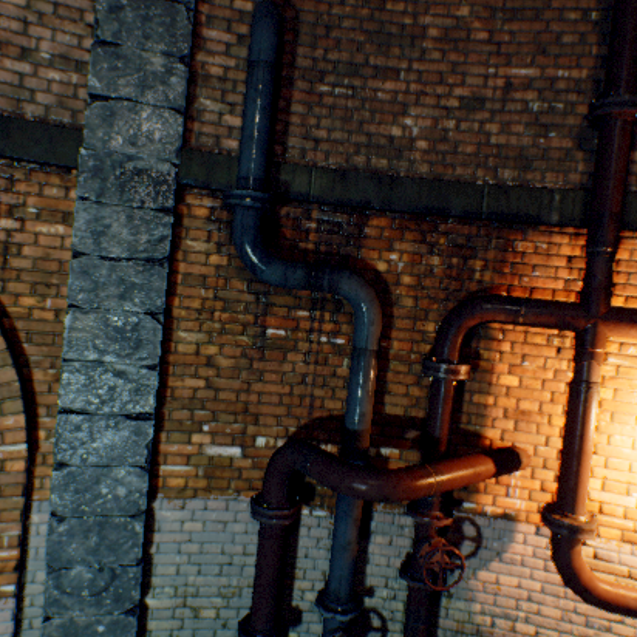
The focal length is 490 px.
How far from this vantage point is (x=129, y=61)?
11.8 feet

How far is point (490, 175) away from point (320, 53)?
171 centimetres

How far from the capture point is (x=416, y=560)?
3896 millimetres

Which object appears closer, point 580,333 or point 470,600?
point 580,333

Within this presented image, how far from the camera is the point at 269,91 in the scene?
3.55 metres

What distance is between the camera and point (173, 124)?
3695 millimetres

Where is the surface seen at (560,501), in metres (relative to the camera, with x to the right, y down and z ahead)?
(1.78, 1.34, 3.62)

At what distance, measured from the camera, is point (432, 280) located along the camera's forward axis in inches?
161

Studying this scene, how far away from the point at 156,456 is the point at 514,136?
3881mm

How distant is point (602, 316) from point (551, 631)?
261 centimetres

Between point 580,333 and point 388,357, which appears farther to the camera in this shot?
point 388,357

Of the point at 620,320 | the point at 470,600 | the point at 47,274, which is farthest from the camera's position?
the point at 470,600

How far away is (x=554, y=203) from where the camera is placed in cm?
381

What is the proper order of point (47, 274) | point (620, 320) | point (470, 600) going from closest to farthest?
point (620, 320), point (47, 274), point (470, 600)

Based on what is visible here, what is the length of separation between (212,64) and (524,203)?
271 centimetres

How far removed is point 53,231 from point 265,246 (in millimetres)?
1581

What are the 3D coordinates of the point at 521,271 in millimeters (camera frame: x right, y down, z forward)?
(1659, -391, 3977)

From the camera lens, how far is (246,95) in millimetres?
3580

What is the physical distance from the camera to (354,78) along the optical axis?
4014 millimetres

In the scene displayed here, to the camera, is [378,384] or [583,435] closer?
[583,435]

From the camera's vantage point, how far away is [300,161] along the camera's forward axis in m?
4.04

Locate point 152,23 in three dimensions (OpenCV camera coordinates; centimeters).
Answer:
(-121, -216, 360)

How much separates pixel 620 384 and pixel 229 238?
10.8 feet
